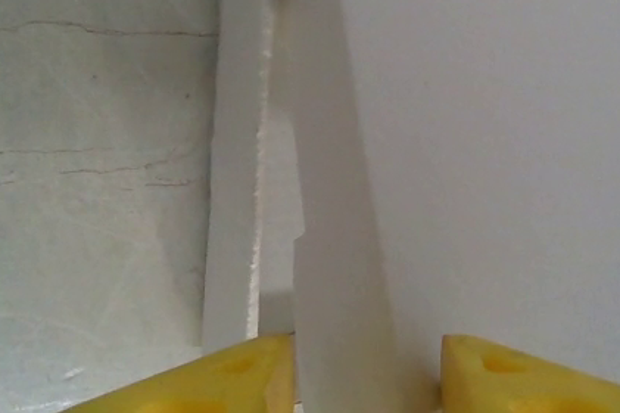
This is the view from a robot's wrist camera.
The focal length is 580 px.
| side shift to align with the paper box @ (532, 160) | Right: 1.5 inches |
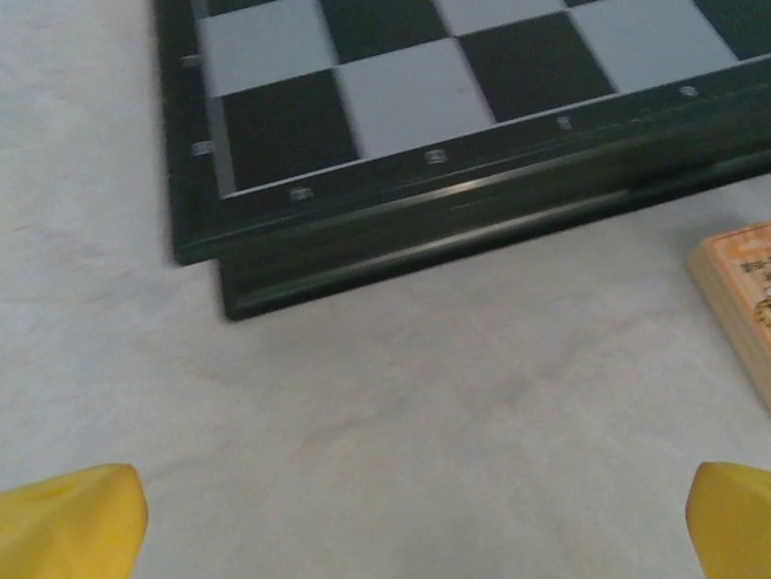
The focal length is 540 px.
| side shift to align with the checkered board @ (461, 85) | Right: 0.6 inches |
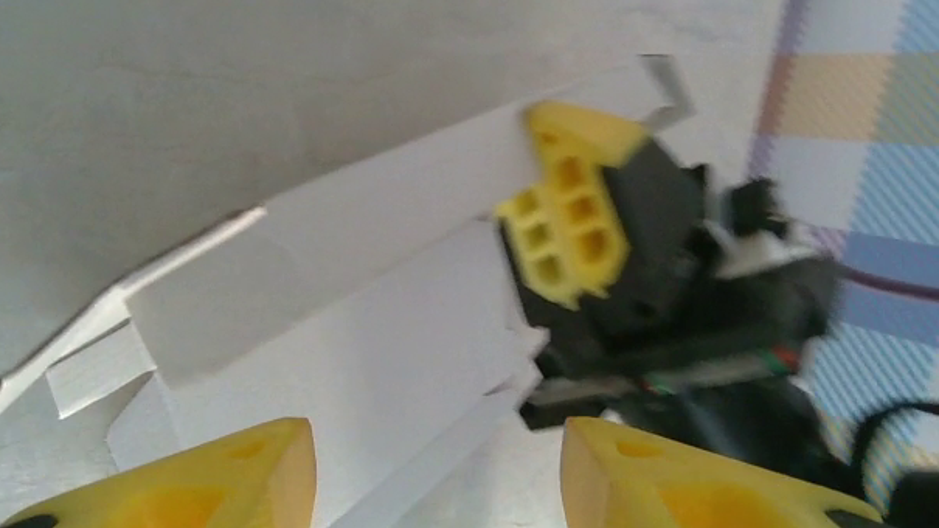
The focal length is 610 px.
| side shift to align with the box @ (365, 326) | Left: 1.5 inches |
